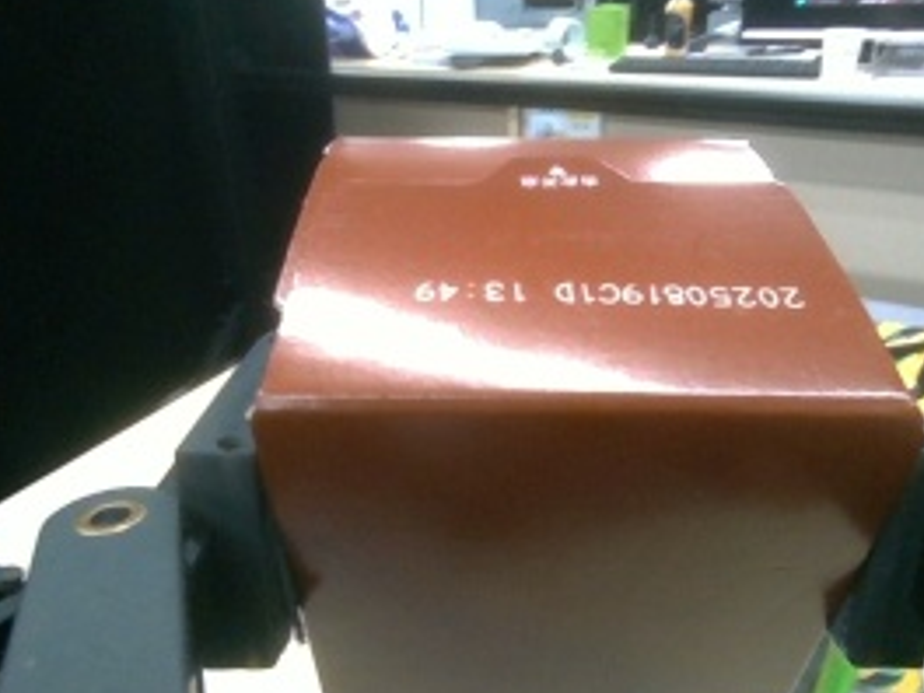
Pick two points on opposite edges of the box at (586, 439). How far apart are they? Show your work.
True size ≈ 5.8 cm
Endpoints: (257, 439), (922, 439)
Size in pixels = 922 - 257 = 665 px
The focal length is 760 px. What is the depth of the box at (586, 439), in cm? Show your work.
Depth = focal length · true size / size in pixels = 760 · 5.8 / 665 = 6.6 cm
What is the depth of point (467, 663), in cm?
8.7
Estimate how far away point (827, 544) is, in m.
0.074
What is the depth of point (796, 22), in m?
1.725
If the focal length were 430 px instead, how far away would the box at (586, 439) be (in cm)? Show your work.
Depth = focal length · true size / size in pixels = 430 · 5.8 / 665 = 3.8 cm
